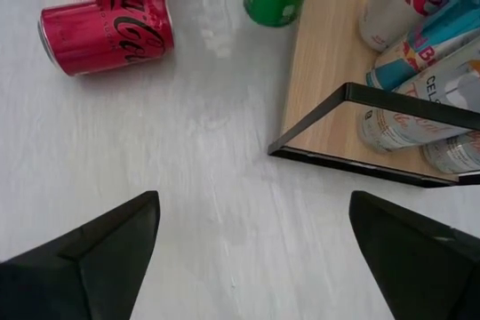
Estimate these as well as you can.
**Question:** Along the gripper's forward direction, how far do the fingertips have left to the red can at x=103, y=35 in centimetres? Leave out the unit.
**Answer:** 20

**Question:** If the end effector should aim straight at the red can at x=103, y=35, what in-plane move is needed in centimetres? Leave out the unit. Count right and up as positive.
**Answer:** -13, 7

